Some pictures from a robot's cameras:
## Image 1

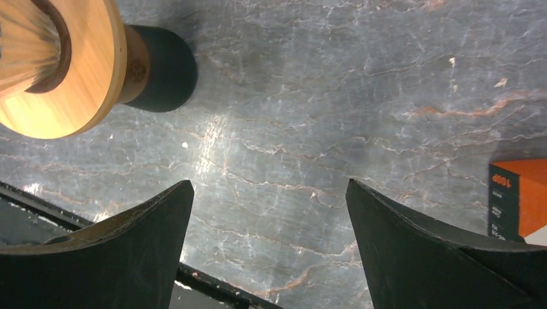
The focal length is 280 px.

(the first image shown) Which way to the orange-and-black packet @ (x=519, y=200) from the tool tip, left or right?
It's right for the orange-and-black packet @ (x=519, y=200).
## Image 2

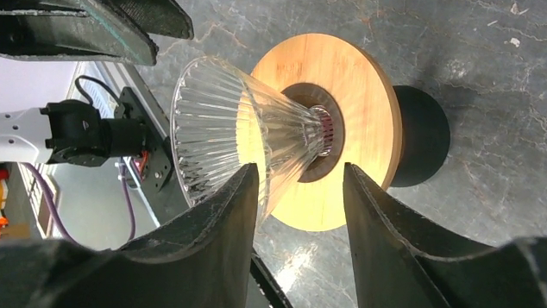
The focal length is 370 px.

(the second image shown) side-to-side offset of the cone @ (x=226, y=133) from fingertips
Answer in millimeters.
Something like 41 millimeters to the left.
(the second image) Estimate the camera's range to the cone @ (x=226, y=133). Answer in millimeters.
207 millimeters.
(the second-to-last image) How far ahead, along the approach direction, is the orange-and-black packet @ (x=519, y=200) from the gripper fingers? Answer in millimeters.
The orange-and-black packet @ (x=519, y=200): 33 millimeters.
